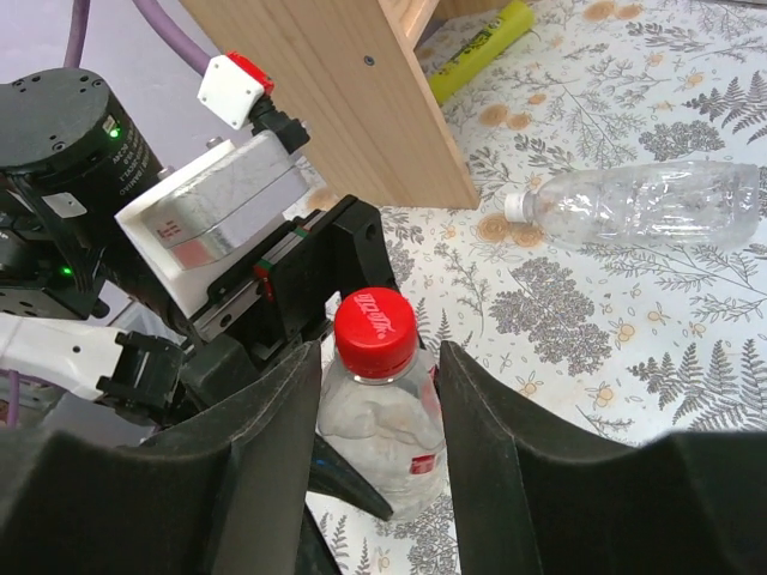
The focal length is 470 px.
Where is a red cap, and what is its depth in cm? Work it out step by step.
Location: (376, 332)
Edges: (375, 288), (375, 377)
Size in the image = 377 - 288 = 89 px
Actual size ~ 3.1 cm
Distance = focal length * actual size / size in the image = 470 * 3.1 / 89 = 16.4 cm
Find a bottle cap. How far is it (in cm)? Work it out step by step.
Location: (515, 200)
Edges: (515, 191), (515, 222)
Size in the image = 222 - 191 = 31 px
Actual size ~ 3.1 cm
Distance = focal length * actual size / size in the image = 470 * 3.1 / 31 = 47.0 cm
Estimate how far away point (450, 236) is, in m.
0.539
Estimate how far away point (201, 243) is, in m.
0.138
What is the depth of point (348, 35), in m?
0.387
